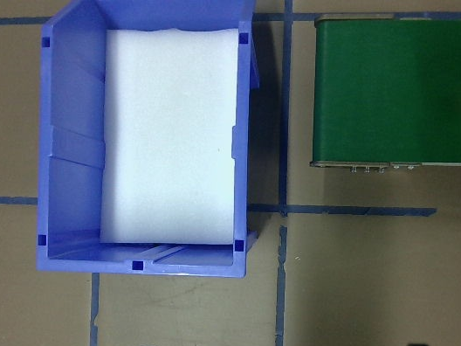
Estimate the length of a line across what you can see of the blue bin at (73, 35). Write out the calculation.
Actual span ≈ 20.1 cm
Opposite edges: (40, 135), (247, 138)
Span in the image = √((247 − 40)² + (138 − 135)²) = 207 px
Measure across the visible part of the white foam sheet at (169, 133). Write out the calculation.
Actual span ≈ 25.2 cm
Opposite edges: (166, 242), (172, 29)
Span in the image = √((172 − 166)² + (242 − 29)²) = 213 px
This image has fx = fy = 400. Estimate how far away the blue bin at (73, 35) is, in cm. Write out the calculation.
Distance from the camera = focal length × actual span ÷ span in the image = 400 × 20.1 ÷ 207 = 38.8 cm
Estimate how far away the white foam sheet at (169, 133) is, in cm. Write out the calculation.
Distance from the camera = focal length × actual span ÷ span in the image = 400 × 25.2 ÷ 213 = 47.3 cm
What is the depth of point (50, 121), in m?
0.389
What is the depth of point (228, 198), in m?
0.471
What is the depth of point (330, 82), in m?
0.430
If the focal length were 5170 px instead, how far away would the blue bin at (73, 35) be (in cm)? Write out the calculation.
Distance from the camera = focal length × actual span ÷ span in the image = 5170 × 20.1 ÷ 207 = 502.0 cm
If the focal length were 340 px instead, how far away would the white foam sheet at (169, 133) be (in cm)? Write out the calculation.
Distance from the camera = focal length × actual span ÷ span in the image = 340 × 25.2 ÷ 213 = 40.2 cm
